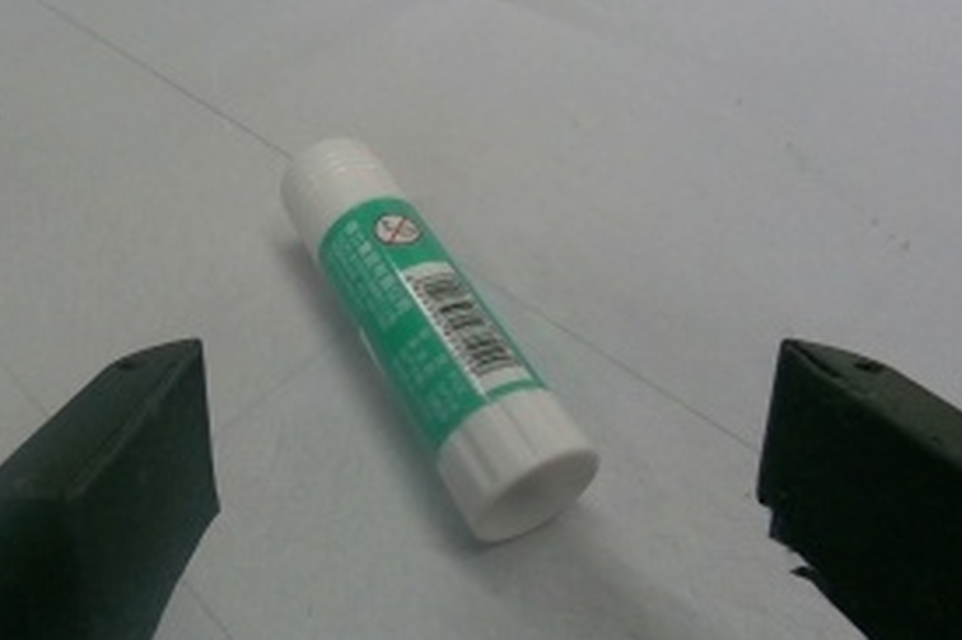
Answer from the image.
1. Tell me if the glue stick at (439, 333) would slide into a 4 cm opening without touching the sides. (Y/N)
Y
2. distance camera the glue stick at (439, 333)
13.9 cm, roughly.
